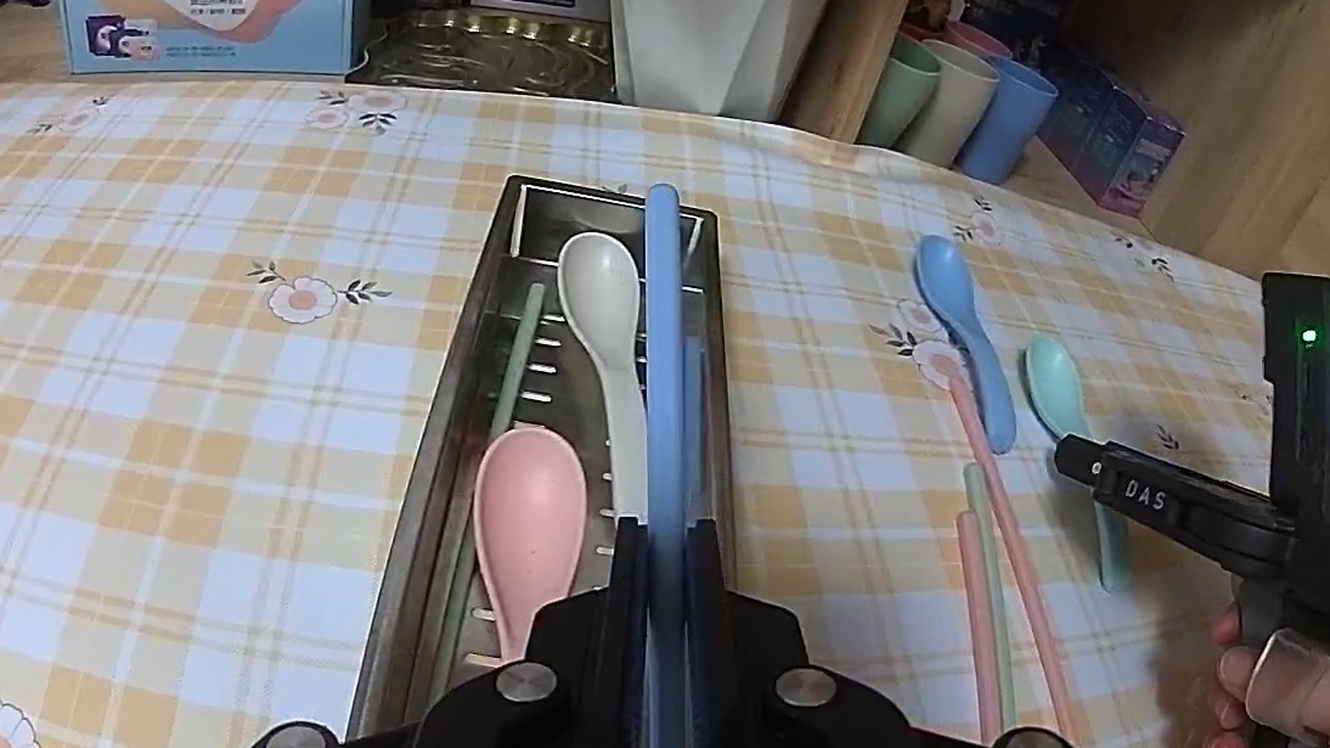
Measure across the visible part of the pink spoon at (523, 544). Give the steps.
Physical size ≈ 3.4 cm
Opposite edges: (475, 544), (581, 544)
Size in the image = 581 − 475 = 106 px
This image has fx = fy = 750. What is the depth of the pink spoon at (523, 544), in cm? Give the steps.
Distance = focal length × physical size / size in the image = 750 × 3.4 / 106 = 24.1 cm
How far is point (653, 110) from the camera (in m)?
0.485
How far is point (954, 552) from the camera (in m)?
0.280
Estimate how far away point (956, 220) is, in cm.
48.6
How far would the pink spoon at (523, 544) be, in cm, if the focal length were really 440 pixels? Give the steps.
Distance = focal length × physical size / size in the image = 440 × 3.4 / 106 = 14.1 cm
